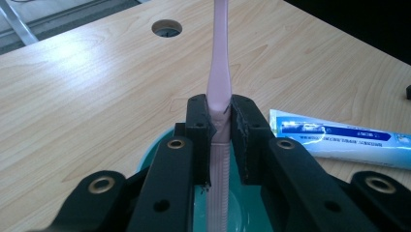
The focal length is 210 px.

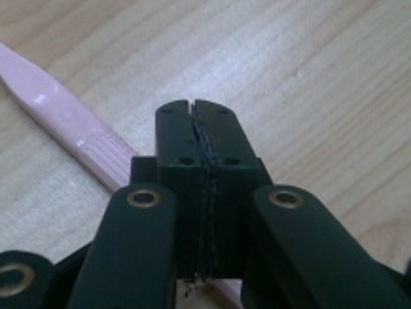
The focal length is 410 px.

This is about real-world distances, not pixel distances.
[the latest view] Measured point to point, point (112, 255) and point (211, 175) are 1.1 inches apart.
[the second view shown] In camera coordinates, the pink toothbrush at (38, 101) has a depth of 4.7 inches.
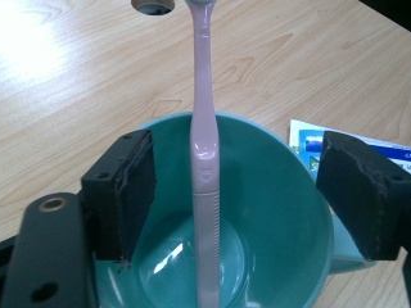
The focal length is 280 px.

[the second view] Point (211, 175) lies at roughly 3.3 inches from the camera.
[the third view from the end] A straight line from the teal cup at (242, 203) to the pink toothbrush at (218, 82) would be 5.1 inches long.
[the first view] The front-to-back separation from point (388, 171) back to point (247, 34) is 4.7 inches.
